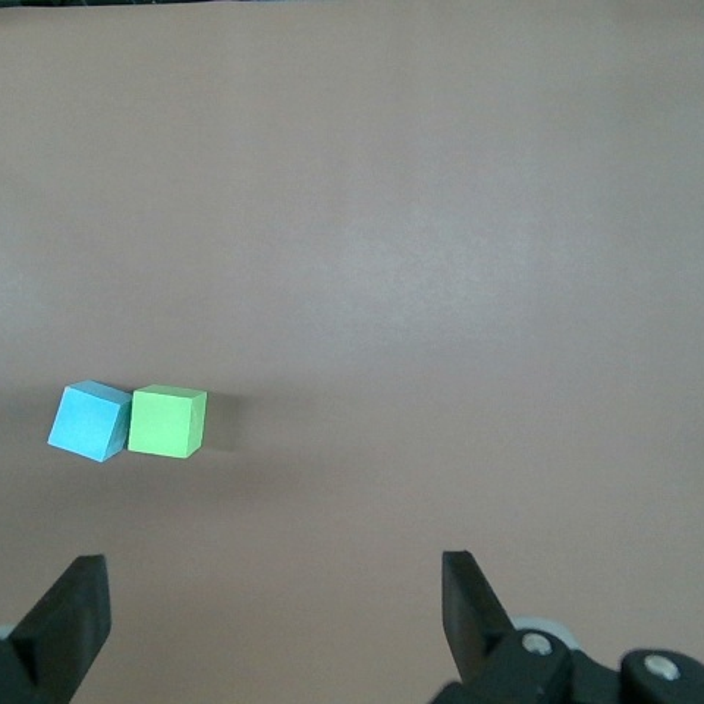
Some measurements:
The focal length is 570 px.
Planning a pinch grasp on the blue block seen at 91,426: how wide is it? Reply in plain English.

The blue block seen at 91,426 has a width of 6.8 cm.

